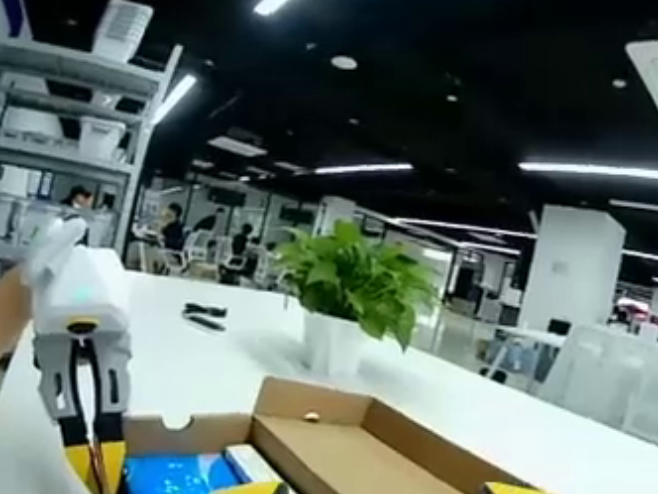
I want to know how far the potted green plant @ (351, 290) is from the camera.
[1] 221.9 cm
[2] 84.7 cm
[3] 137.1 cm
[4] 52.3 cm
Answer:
[2] 84.7 cm
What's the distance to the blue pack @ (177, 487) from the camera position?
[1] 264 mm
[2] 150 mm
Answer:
[1] 264 mm
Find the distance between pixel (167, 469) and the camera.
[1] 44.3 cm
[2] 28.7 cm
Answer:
[2] 28.7 cm
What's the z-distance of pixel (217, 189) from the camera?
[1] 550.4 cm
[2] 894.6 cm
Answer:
[1] 550.4 cm
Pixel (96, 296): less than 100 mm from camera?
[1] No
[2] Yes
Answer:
[1] No
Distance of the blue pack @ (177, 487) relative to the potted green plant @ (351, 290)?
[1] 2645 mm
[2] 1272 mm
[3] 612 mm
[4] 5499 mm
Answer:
[3] 612 mm
